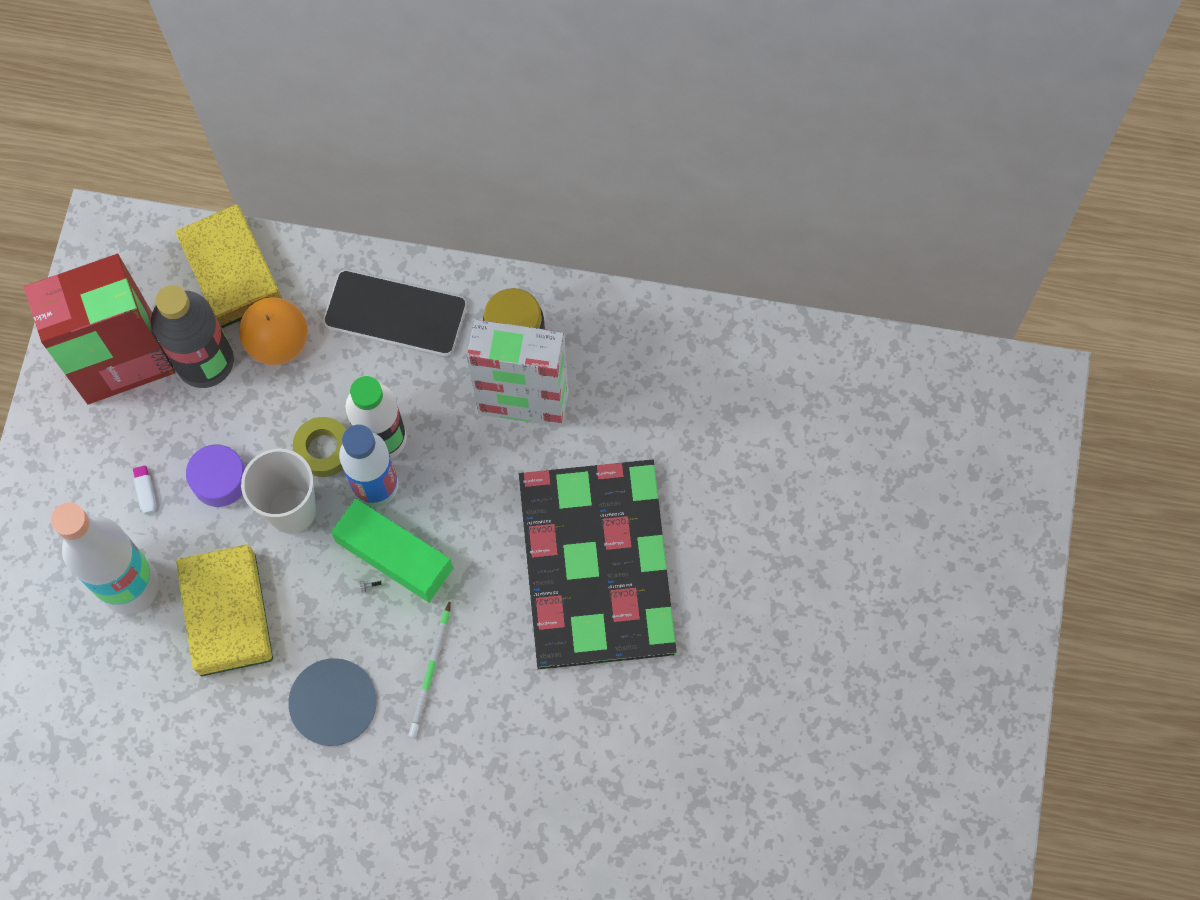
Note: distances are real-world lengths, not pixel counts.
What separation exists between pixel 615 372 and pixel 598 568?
21.3 centimetres

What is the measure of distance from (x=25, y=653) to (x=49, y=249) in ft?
3.65

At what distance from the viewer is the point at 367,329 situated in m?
2.07

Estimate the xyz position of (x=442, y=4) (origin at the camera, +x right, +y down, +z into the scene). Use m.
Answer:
(-0.173, -0.489, 2.195)

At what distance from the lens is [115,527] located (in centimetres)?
185.6

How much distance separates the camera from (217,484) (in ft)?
6.54

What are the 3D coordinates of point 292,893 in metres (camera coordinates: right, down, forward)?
(-0.291, 0.419, 1.893)

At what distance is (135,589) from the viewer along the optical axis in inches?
75.86

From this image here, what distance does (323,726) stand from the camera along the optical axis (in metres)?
1.94

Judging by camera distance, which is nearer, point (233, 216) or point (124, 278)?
point (124, 278)

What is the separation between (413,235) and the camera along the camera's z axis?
280.7cm

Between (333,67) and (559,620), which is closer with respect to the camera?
(559,620)

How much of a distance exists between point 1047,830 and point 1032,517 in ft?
2.62

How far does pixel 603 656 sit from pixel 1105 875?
1.01 meters

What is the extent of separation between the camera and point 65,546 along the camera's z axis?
183.1 cm

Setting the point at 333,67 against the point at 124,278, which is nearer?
the point at 124,278

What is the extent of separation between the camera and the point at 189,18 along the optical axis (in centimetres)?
232.8
